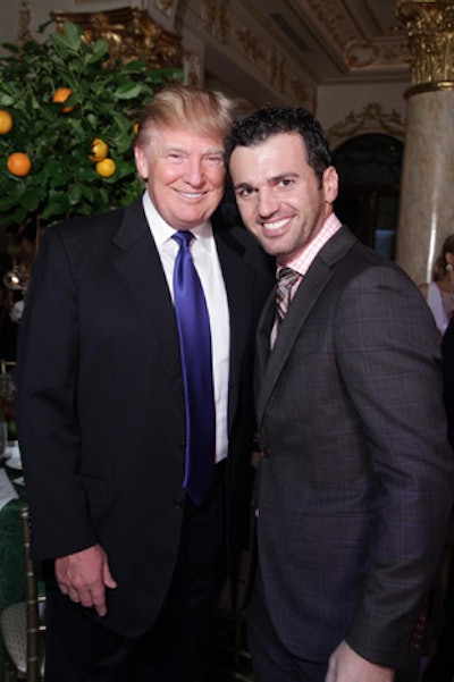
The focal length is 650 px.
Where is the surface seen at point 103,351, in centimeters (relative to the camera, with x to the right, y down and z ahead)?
(-26, 2, 138)

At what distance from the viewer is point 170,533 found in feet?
4.74

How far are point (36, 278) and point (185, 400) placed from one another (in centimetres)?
41

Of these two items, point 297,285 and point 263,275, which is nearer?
point 297,285

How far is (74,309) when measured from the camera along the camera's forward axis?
136cm

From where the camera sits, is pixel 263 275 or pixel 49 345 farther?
pixel 263 275

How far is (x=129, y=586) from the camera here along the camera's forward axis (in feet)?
4.76

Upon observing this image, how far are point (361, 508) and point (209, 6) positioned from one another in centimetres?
600

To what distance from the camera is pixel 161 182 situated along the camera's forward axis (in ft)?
4.81

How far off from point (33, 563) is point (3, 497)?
307 millimetres

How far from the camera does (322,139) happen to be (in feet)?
4.16

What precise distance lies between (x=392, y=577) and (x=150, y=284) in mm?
766

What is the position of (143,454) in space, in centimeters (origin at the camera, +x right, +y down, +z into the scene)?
(-18, 25, 141)

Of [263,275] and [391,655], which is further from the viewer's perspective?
[263,275]

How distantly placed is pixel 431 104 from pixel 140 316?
420 centimetres

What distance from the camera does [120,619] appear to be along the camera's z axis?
1.46 meters

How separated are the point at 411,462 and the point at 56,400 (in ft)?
2.40

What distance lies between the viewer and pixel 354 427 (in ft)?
3.78

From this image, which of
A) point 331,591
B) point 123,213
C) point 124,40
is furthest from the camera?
point 124,40

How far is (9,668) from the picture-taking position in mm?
1776

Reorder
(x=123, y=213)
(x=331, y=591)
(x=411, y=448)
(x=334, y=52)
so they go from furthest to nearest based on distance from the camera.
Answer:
(x=334, y=52) → (x=123, y=213) → (x=331, y=591) → (x=411, y=448)

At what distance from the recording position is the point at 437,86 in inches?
190

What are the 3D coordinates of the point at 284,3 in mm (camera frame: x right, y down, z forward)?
(614, -3609, 6922)
